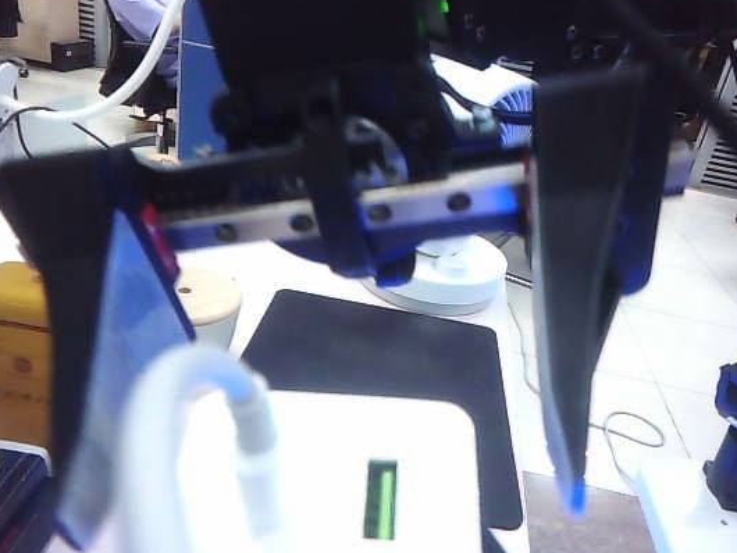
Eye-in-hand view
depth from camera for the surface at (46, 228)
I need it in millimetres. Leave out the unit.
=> 138
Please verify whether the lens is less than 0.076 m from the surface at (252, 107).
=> no
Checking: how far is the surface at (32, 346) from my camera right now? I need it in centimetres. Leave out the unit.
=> 44.6
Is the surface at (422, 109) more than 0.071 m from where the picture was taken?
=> yes
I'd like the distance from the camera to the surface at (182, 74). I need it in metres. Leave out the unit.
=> 2.383
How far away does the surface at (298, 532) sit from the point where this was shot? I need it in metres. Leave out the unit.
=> 0.085
